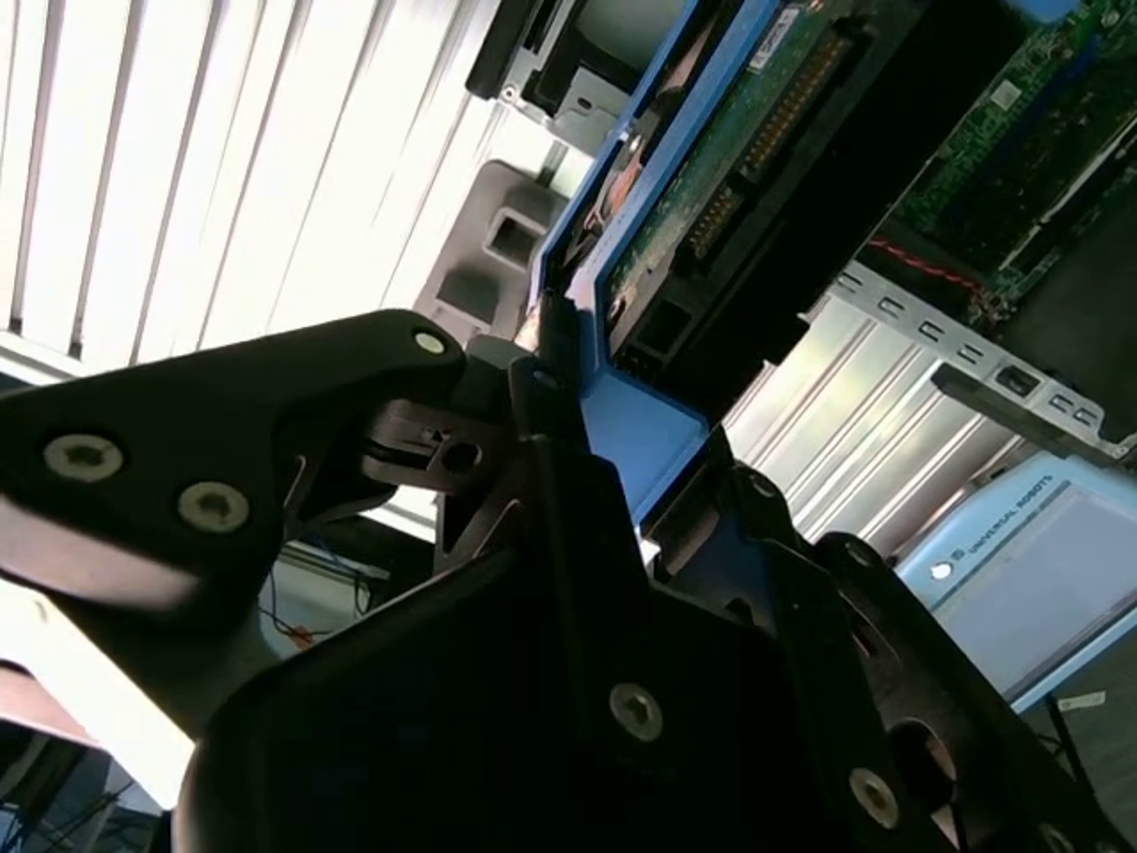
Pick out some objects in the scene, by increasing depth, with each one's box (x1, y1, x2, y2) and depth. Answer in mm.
green circuit board: [609, 0, 853, 306], 113 mm
green circuit board: [894, 0, 1137, 306], 362 mm
gray plastic part: [414, 162, 565, 345], 453 mm

